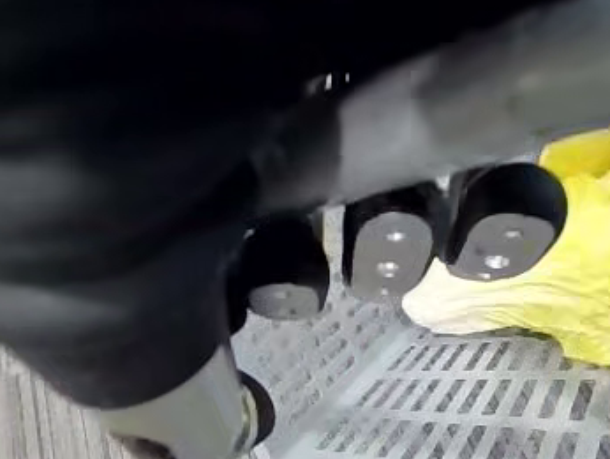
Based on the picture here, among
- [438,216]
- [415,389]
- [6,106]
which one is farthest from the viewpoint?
[415,389]

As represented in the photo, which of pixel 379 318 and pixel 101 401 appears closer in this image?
pixel 101 401

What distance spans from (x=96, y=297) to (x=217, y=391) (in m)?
0.032

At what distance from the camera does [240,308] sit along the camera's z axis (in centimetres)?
11.1

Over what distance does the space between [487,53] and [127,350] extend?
59 millimetres

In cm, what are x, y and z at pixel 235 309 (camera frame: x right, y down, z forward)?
(-1.5, 1.7, 11.1)

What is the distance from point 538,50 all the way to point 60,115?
52 millimetres

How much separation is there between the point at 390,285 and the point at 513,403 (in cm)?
18.9

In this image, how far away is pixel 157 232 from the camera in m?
0.063

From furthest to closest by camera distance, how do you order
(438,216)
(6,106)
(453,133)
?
(438,216) → (453,133) → (6,106)

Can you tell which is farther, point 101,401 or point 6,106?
point 101,401

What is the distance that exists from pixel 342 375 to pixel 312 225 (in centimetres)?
23.9

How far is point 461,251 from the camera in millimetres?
106

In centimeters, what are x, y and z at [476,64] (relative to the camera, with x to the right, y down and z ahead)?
(2.0, -1.9, 6.9)

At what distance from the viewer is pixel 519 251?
104mm

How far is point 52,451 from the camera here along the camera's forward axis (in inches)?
33.78

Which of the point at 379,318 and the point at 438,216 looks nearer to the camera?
the point at 438,216

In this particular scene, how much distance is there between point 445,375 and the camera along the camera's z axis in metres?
0.292

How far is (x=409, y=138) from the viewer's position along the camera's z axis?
0.075 meters

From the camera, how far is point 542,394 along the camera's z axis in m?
0.257

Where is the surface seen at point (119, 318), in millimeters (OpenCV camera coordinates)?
(-24, 11, 67)

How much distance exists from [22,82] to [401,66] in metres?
0.045

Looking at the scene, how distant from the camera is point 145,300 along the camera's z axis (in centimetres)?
6.7
